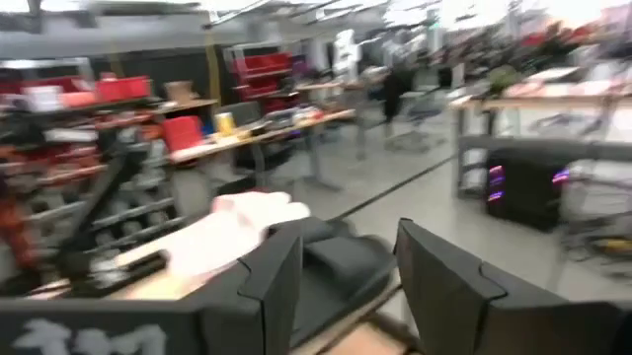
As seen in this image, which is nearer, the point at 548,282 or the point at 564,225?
the point at 548,282

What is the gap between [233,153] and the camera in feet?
10.196

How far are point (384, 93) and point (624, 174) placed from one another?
253.7 cm

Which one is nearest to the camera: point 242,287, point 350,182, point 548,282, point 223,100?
point 242,287

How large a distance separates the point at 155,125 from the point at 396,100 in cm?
285.4

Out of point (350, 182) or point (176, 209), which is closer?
point (176, 209)

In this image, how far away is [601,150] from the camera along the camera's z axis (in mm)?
1943

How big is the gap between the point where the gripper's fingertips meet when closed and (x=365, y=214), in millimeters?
2669

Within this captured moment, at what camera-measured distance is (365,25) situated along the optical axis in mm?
5198

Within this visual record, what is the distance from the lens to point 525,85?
243.5 centimetres

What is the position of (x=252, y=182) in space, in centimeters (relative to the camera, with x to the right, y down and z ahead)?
(-59.7, 3.2, 292.2)

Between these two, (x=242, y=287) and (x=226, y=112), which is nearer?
(x=242, y=287)

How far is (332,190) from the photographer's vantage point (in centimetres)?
327.6

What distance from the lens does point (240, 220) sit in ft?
1.823

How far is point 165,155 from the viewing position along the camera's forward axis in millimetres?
2233

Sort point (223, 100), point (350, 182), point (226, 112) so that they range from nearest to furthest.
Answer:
point (226, 112) → point (350, 182) → point (223, 100)

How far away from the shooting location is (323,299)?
14.41 inches

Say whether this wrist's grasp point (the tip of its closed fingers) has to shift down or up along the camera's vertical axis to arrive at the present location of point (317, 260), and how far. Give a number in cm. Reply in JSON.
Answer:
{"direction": "down", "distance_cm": 8.6}

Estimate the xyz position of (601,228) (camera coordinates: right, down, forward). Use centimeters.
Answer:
(182.5, 31.4, 202.0)

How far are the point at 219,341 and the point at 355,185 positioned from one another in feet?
10.876

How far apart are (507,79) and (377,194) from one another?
1408 mm

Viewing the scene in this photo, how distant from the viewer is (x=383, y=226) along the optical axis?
2503mm

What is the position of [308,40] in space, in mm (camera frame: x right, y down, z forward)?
(-153, -2381, 5451)

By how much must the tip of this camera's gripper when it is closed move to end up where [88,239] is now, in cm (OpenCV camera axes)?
(-54.0, 12.0, 61.9)

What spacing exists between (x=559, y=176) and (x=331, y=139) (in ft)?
11.513

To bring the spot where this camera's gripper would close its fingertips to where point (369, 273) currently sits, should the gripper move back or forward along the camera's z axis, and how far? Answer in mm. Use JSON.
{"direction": "forward", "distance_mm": 268}

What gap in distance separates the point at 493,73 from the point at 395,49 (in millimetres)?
2963
